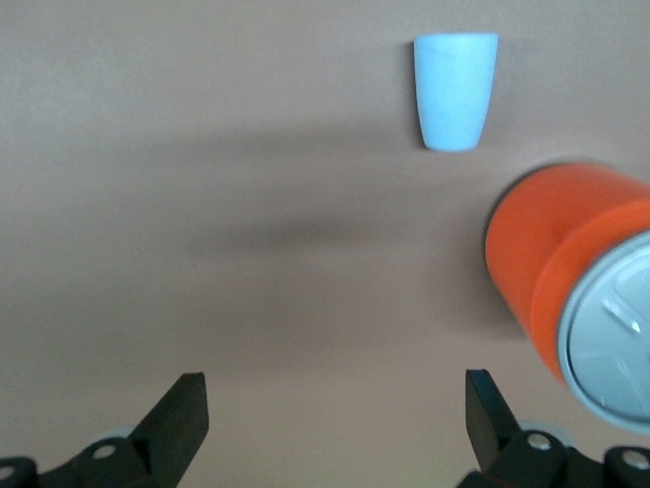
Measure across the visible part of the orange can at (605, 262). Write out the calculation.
Actual size ≈ 22.3 cm
Edge pixels: (605, 167), (605, 418)
Size in the image = 418 - 167 = 251 px
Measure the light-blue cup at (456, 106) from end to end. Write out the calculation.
Actual size ≈ 10.6 cm
Edge pixels: (456, 33), (456, 150)
Size in the image = 150 - 33 = 117 px
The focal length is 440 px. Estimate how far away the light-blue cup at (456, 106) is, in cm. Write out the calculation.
Depth = focal length * actual size / size in the image = 440 * 10.6 / 117 = 39.9 cm
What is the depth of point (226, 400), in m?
0.581
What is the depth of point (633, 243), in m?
0.288
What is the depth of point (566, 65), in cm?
44.9
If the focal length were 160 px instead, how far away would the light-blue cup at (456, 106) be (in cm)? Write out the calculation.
Depth = focal length * actual size / size in the image = 160 * 10.6 / 117 = 14.5 cm
